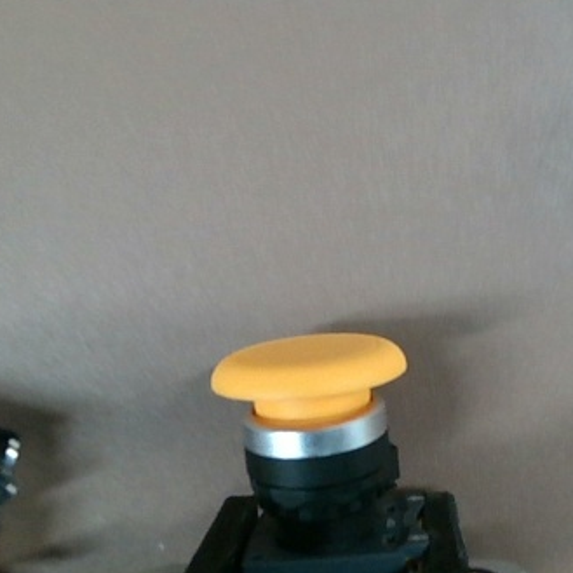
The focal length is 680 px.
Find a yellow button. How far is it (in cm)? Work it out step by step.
Position in the image: (305, 382)
Opposite edges: (215, 390), (401, 373)
Span in the image = √((401 − 215)² + (390 − 373)²) = 187 px
True span ≈ 3.8 cm
Distance from the camera = focal length × true span ÷ span in the image = 680 × 3.8 ÷ 187 = 13.8 cm
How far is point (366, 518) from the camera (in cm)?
13.3
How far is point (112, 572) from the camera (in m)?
0.171
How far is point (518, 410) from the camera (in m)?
0.162
